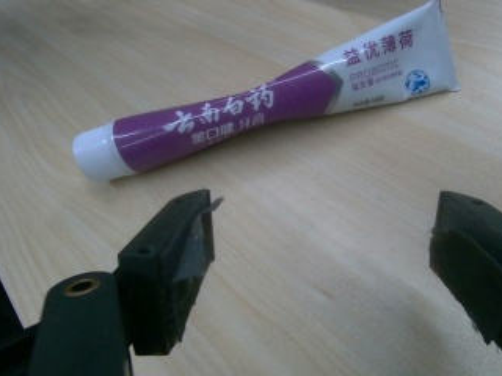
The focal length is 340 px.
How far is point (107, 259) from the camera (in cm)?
16.3
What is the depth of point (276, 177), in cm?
17.2
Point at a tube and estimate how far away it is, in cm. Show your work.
Location: (389, 66)
Endpoints: (74, 141), (449, 44)
Size in pixels = √((449 - 74)² + (141 - 44)²) = 387 px
Actual size ≈ 19.4 cm
Distance = focal length × actual size / size in pixels = 340 × 19.4 / 387 = 17.0 cm
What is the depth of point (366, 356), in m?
0.121
